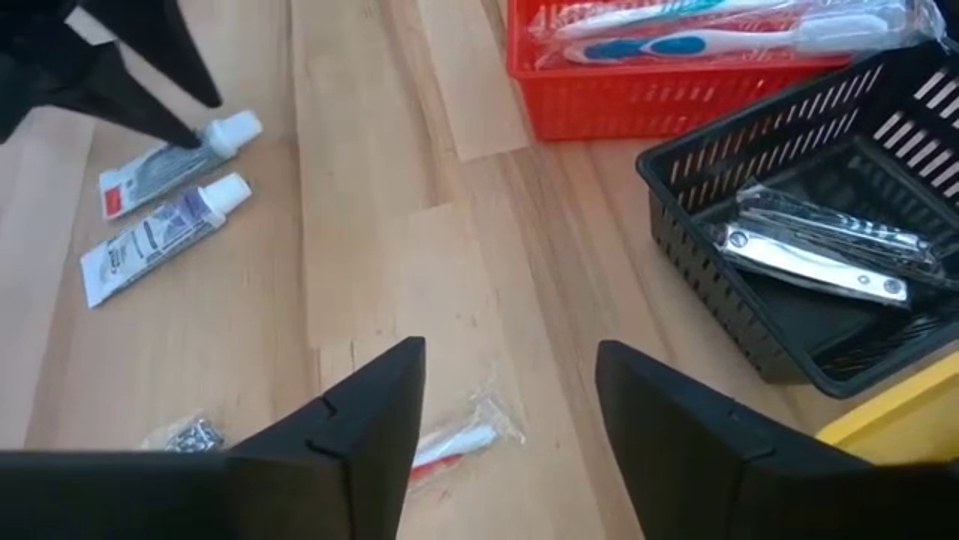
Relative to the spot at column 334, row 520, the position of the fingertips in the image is higher.
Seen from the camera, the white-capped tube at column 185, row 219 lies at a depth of 256 millimeters.
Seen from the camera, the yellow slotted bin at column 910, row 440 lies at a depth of 186 millimeters.
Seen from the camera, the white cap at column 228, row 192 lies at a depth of 263 millimeters.
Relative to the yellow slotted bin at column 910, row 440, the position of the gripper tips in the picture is higher.
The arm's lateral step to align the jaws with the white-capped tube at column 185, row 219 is 165 millimeters to the left.
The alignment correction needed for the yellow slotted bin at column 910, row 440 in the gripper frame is 156 millimeters to the right and 70 millimeters down.
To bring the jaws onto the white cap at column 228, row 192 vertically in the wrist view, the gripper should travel 4 millimeters up.
